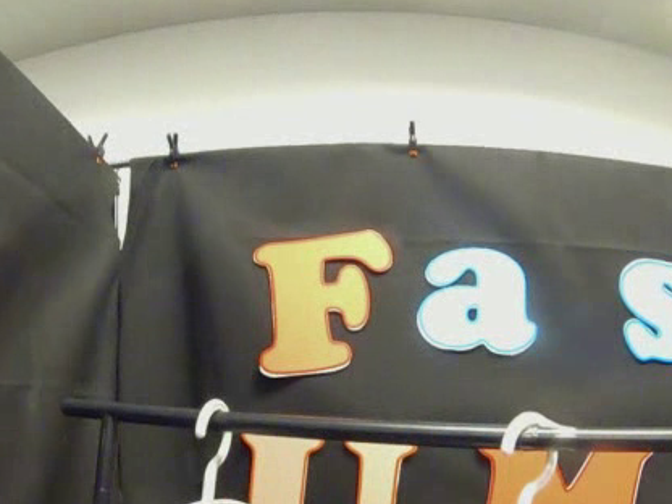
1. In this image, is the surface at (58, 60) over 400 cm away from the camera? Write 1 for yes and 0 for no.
0
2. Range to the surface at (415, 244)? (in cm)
99.7 cm
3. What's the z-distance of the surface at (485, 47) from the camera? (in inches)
70.9 in
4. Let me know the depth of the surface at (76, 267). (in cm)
89.1 cm
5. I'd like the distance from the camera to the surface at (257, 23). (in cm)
192.9 cm
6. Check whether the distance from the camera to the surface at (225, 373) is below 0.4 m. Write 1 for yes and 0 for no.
0
